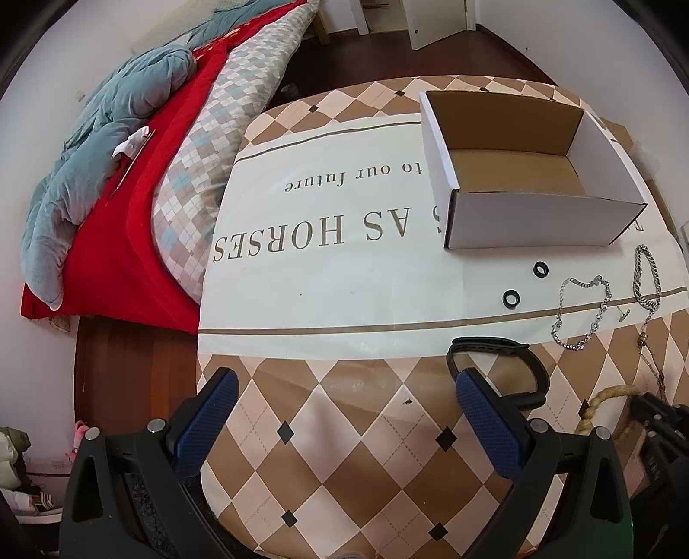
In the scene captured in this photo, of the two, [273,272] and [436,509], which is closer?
[436,509]

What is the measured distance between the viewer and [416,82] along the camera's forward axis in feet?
0.959

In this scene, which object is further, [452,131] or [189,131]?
[189,131]

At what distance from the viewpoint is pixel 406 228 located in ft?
0.704

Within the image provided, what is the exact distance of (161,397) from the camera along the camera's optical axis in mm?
732

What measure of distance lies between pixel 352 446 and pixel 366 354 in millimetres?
70

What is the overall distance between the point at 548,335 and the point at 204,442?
0.220 metres

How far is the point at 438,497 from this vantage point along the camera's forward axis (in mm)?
133

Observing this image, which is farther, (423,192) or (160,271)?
(160,271)

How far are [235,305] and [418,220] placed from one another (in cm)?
18.0

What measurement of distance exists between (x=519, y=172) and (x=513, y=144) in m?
0.035

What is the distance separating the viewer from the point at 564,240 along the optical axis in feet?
0.534

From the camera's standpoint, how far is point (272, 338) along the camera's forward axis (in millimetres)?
209

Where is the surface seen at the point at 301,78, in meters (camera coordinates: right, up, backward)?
(-0.262, 1.224, -1.250)

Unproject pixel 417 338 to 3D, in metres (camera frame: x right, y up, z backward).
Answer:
(0.052, -0.042, -0.181)

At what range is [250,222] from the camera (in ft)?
0.863

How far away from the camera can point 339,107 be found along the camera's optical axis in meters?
0.303
